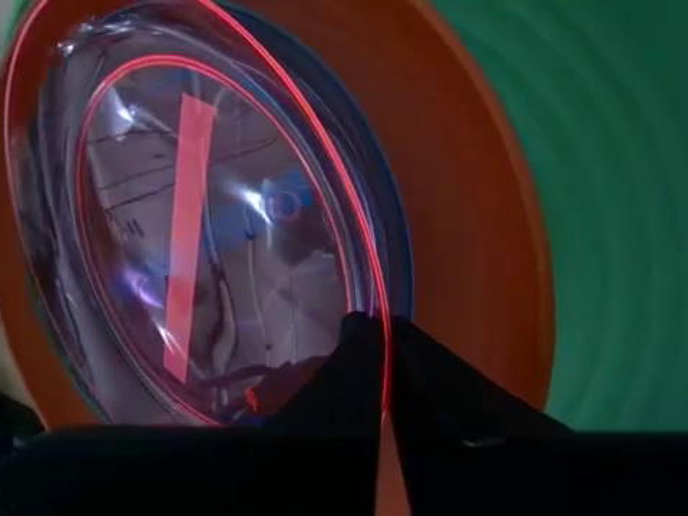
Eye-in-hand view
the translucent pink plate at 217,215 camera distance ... 15.0 centimetres
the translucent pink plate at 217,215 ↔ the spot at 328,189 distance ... 4.1 centimetres
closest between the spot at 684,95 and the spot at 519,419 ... the spot at 519,419
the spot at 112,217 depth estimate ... 16.2 centimetres
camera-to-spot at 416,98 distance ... 14.2 centimetres
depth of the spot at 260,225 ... 14.5 centimetres
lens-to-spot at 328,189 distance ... 13.3 centimetres
